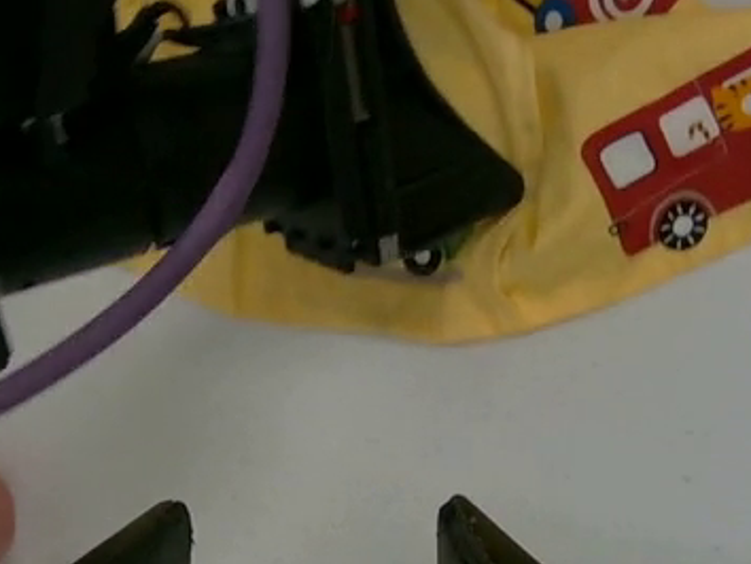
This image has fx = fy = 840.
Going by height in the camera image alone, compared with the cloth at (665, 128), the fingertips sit lower.
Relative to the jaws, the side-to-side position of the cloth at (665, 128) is 12.8 cm to the right.
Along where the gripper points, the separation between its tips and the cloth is 20.1 cm.
